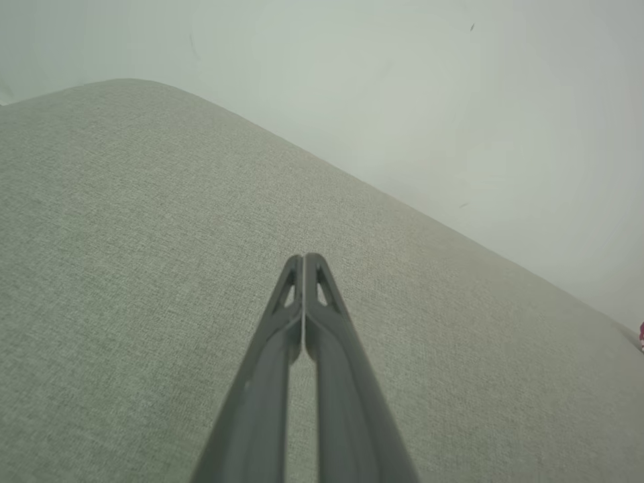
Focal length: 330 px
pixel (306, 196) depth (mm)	347
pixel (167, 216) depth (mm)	236
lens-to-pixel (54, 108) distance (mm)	288
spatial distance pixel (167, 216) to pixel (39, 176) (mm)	91
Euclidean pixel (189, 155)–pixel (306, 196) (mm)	122
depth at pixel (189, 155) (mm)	310
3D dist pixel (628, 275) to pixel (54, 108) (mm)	1027
